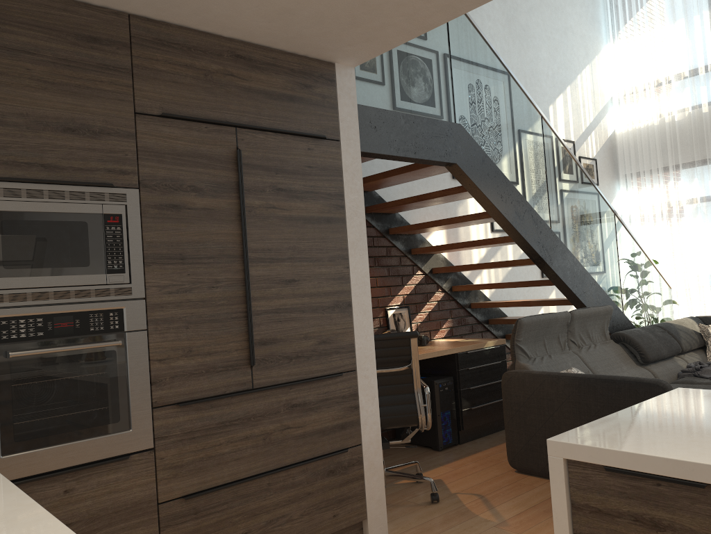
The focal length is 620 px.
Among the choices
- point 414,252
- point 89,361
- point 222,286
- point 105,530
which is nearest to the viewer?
point 105,530

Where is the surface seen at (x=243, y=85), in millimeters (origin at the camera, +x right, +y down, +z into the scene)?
(-500, -810, 2748)

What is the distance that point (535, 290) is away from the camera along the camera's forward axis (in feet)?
21.5

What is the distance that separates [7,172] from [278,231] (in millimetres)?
1108

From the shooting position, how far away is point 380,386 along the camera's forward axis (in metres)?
3.55

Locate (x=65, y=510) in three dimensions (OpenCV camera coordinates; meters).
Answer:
(-1.01, 0.84, 2.14)

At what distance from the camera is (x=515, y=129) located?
14.7 feet

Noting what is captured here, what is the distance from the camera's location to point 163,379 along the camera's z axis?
7.90 ft

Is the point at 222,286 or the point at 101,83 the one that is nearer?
the point at 101,83

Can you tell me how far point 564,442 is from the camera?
4.85 feet

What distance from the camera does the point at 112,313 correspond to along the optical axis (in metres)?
2.30

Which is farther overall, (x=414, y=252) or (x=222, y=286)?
(x=414, y=252)

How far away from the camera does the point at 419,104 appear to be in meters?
3.82

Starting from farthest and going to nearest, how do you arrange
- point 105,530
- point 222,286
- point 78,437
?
point 78,437 → point 222,286 → point 105,530

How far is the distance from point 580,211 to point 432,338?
64.6 inches

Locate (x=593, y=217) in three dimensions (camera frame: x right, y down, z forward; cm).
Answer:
(199, -42, 515)

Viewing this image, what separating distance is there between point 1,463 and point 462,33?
11.9 ft

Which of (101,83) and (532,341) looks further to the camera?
(532,341)

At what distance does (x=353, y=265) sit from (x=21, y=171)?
1534 millimetres

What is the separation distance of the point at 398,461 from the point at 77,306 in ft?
9.34

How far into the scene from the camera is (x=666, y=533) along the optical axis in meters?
1.32

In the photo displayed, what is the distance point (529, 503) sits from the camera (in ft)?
11.2

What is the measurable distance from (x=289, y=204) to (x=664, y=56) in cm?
647
